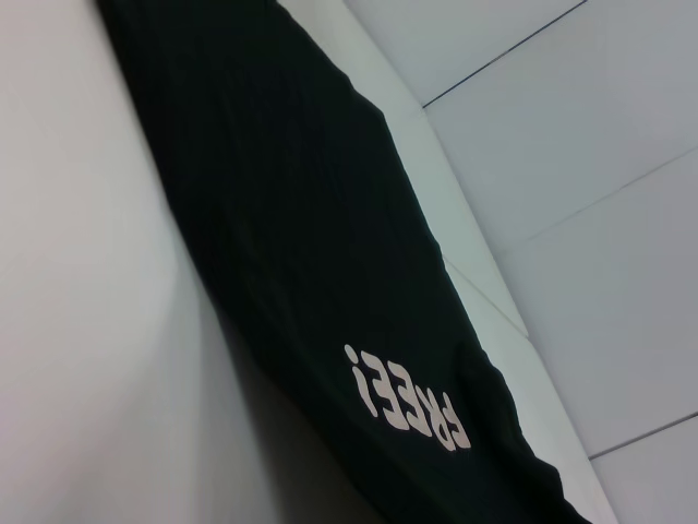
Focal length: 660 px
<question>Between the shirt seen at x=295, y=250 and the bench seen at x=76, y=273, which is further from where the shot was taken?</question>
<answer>The shirt is deeper.</answer>
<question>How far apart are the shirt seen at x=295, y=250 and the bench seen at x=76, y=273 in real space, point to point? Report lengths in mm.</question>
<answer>177 mm or so.</answer>
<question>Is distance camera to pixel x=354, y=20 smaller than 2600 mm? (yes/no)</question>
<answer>yes</answer>
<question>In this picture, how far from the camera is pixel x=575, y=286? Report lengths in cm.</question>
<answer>It's roughly 110.0 cm from the lens.</answer>
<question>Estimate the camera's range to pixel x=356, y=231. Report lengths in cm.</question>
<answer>I'd estimate 53.1 cm.</answer>
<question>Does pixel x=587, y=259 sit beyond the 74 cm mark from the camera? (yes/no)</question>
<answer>yes</answer>
